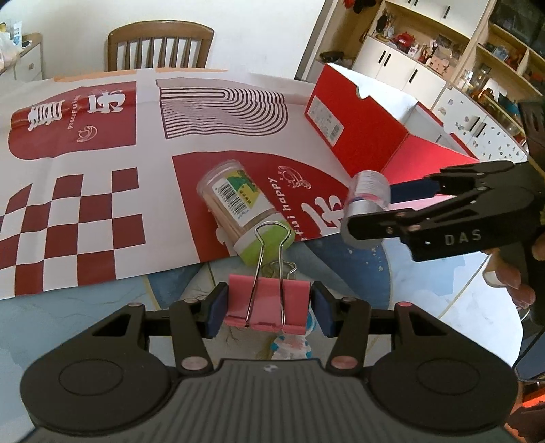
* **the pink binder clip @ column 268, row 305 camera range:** 14 cm
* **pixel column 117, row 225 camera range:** 19 cm
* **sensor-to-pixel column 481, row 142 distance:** 132 cm
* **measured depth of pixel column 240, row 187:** 19 cm
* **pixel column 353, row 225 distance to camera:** 18 cm
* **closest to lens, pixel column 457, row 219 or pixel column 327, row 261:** Pixel column 457, row 219
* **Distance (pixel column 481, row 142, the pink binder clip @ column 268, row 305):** 207 cm
